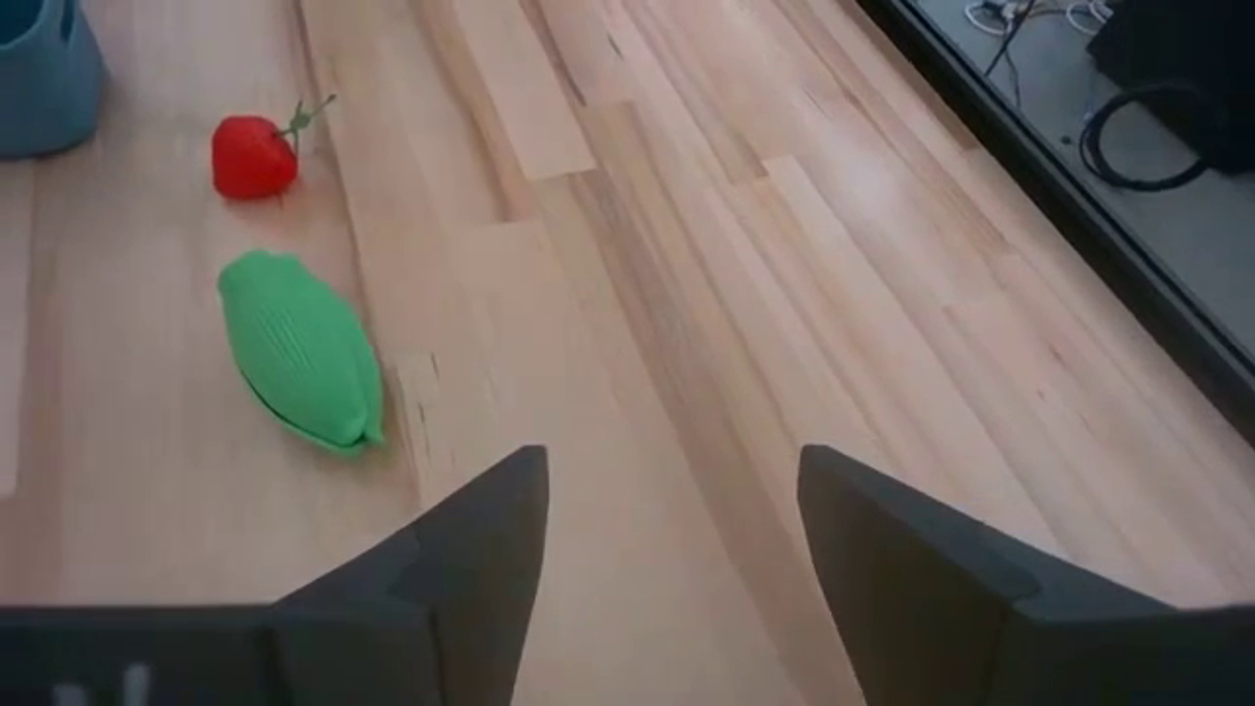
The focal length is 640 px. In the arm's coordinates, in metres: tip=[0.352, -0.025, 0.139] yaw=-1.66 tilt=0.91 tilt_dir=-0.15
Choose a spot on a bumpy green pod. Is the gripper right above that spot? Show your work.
Bumpy green pod: pixel (302, 350)
Where the gripper would land: (613, 618)
Error right in the image ≈ -0.121 m
Error up in the image ≈ 0.086 m
Image right, in the arm's axes = (cos(yaw), sin(yaw)) = (cos(-1.66), sin(-1.66)) = (-0.089, -0.996)
Image up, in the arm's axes = (-sin(yaw), cos(yaw)) = (0.996, -0.089)
Move = error right · image right + error up · image up = -0.121 · (-0.089, -0.996) + 0.086 · (0.996, -0.089) = (0.096, 0.113) m
Target = tip + move = (0.352, -0.025) + (0.096, 0.113) = (0.448, 0.088) m
Length of the move = √(0.096² + 0.113²) = 0.148 m
Lined up (within 0.02 m)? 0.148 ≥ 0.02, so no
